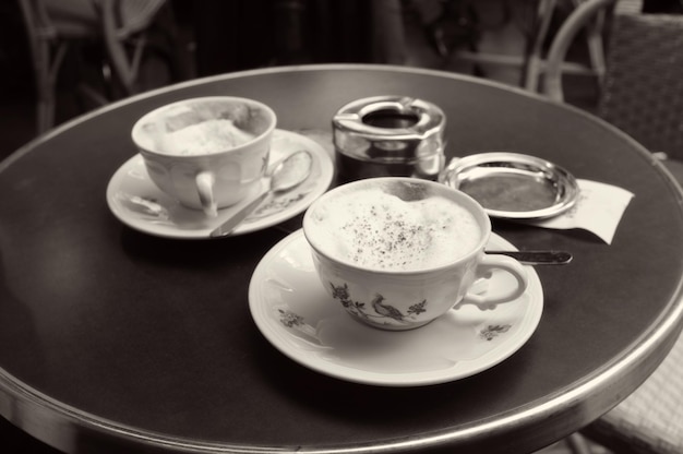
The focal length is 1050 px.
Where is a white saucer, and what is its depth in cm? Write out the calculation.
Position in the image: (373, 348)
Edge pixels: (251, 309), (524, 342)
Apparent span = sqrt((524 - 251)**2 + (342 - 309)**2) = 275 px
Physical span ~ 15.3 cm
Distance = focal length * physical span / apparent span = 1050 * 15.3 / 275 = 58.4 cm
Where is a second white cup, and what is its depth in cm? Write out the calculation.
Position in the image: (206, 148)
Edge pixels: (142, 155), (270, 142)
Apparent span = sqrt((270 - 142)**2 + (155 - 142)**2) = 129 px
Physical span ~ 8.6 cm
Distance = focal length * physical span / apparent span = 1050 * 8.6 / 129 = 70.0 cm
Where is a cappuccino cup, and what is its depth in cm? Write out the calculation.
Position in the image: (404, 251)
Edge pixels: (303, 229), (526, 277)
Apparent span = sqrt((526 - 303)**2 + (277 - 229)**2) = 228 px
Physical span ~ 12.7 cm
Distance = focal length * physical span / apparent span = 1050 * 12.7 / 228 = 58.5 cm
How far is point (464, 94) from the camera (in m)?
0.927
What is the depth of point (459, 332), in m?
0.584
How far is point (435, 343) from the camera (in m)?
0.577
